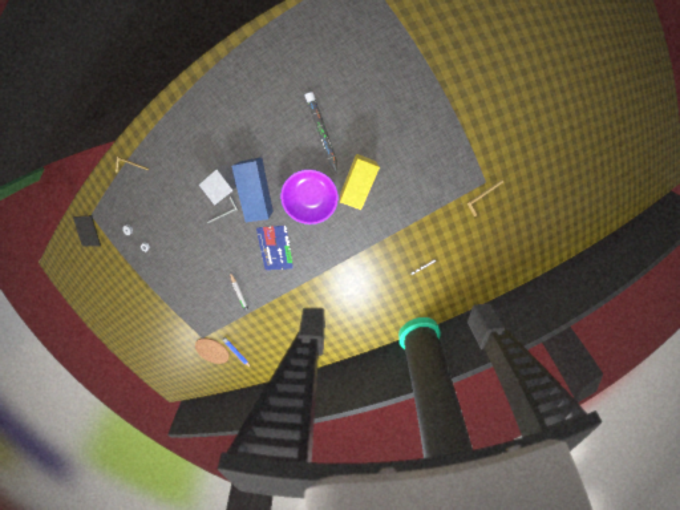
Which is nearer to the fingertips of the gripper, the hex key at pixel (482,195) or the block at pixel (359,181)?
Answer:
the block
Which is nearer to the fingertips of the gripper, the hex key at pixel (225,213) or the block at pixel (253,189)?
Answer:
the block
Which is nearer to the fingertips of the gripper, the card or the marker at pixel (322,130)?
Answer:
the marker
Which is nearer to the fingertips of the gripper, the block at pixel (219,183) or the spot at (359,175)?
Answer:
the spot at (359,175)
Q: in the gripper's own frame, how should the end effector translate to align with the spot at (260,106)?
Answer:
left 14.7cm; up 10.1cm
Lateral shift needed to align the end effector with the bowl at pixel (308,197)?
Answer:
left 7.8cm
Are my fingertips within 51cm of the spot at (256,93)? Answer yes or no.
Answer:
yes
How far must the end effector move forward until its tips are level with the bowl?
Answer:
roughly 33.5cm
